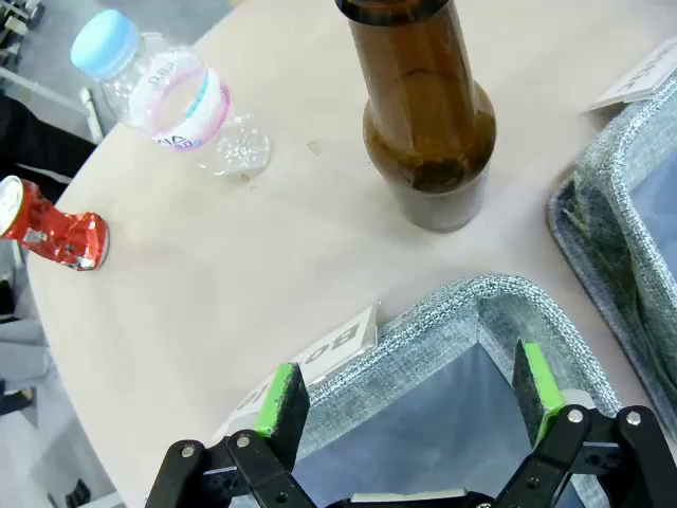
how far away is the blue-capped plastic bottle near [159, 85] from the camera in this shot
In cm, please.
approx. 16.4 cm

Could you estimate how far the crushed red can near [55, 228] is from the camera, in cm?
approx. 27.7 cm

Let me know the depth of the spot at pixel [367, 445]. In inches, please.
approx. 9.2 in

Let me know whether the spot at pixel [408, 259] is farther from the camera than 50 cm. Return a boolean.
false

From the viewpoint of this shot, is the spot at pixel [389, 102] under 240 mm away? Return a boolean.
true

